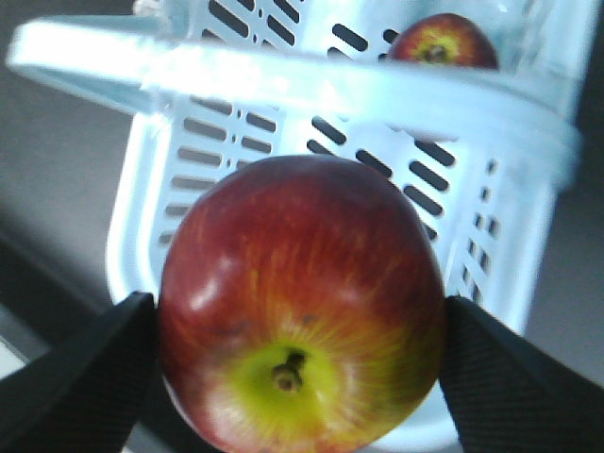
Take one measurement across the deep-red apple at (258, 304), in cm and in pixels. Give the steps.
Physical span ≈ 6.5 cm
Opposite edges: (159, 304), (443, 304)
Span in pixels = 443 - 159 = 284 px
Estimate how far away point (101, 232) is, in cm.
44.9
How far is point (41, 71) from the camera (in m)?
0.16
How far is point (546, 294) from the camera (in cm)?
32.3
